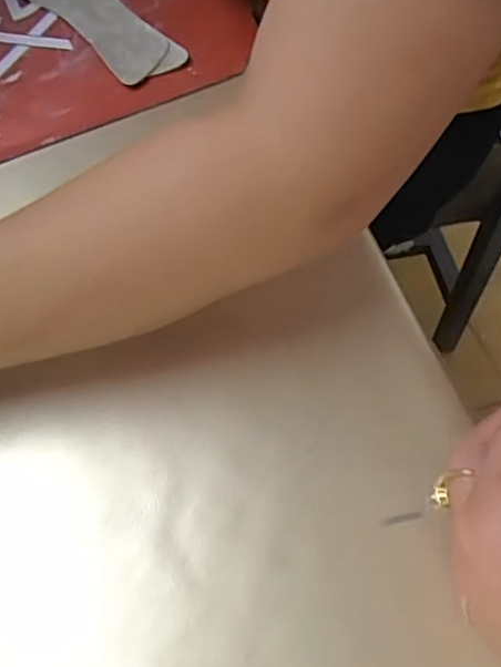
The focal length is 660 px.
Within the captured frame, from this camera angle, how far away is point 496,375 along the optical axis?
108.0cm

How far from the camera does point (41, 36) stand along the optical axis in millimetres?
418

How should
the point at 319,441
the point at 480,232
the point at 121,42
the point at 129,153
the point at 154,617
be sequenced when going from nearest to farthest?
1. the point at 129,153
2. the point at 154,617
3. the point at 319,441
4. the point at 121,42
5. the point at 480,232

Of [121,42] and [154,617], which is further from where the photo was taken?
[121,42]

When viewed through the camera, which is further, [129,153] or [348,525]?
[348,525]

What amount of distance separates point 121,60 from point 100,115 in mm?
45

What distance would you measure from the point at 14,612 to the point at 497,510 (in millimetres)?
184

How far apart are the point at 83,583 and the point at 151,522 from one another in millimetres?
34

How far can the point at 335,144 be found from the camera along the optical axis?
0.233 metres

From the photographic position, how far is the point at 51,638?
257mm

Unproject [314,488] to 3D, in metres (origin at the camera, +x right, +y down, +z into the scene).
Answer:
(0.026, 0.063, 0.280)

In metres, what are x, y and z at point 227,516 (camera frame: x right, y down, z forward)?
(-0.010, 0.074, 0.274)

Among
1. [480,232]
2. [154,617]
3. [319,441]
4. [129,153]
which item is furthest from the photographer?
[480,232]

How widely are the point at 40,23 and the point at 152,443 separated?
0.309 meters

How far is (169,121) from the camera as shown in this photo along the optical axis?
381 millimetres

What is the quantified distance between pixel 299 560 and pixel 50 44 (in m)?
0.352

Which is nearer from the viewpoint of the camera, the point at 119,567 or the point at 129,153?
the point at 129,153

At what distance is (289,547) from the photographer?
0.884ft

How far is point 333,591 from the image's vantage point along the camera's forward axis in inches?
10.36

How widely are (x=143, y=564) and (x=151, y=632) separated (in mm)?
24

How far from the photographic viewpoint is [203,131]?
23.0 cm

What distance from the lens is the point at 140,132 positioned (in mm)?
376

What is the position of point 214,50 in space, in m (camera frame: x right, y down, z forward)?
(-0.022, -0.178, 0.396)
